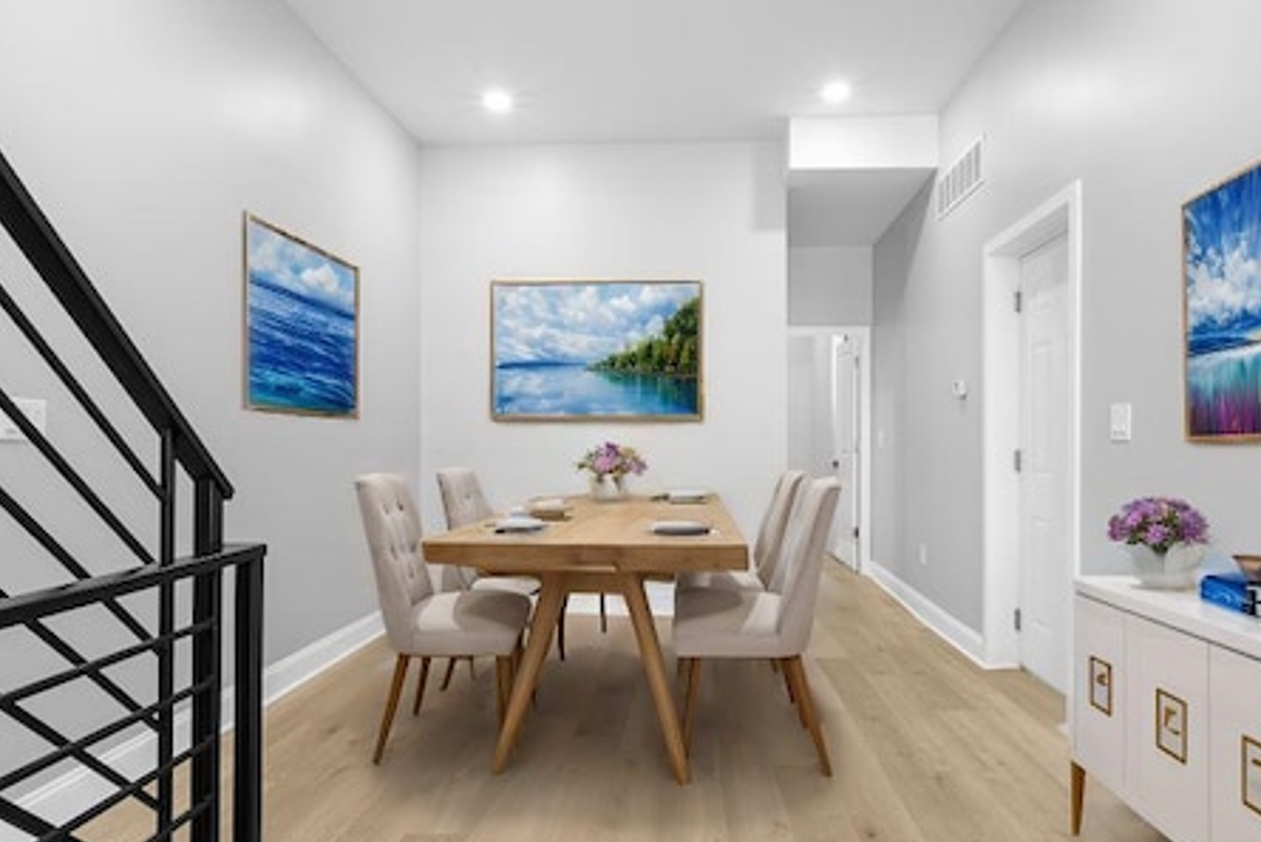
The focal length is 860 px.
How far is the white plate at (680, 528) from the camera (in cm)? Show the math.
Edge pixels: (651, 528), (710, 528)
Actual span: about 18.9 cm
Span in the image = 710 - 651 = 59 px
Distance from the camera = focal length * actual span / span in the image = 860 * 18.9 / 59 = 275.5 cm
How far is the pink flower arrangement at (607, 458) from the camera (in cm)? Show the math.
Edge pixels: (575, 465), (646, 463)
Actual span: about 36.6 cm
Span in the image = sqrt((646 - 575)^2 + (465 - 463)^2) = 71 px
Distance from the camera = focal length * actual span / span in the image = 860 * 36.6 / 71 = 443.3 cm
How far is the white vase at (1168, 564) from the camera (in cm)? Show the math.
Edge pixels: (1130, 557), (1206, 555)
Actual span: about 18.1 cm
Span in the image = sqrt((1206 - 1130)^2 + (557 - 555)^2) = 76 px
Distance from the camera = focal length * actual span / span in the image = 860 * 18.1 / 76 = 204.8 cm
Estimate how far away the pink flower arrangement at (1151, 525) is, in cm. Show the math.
Edge pixels: (1106, 526), (1209, 526)
Actual span: about 24.5 cm
Span in the image = 1209 - 1106 = 103 px
Distance from the camera = focal length * actual span / span in the image = 860 * 24.5 / 103 = 204.6 cm
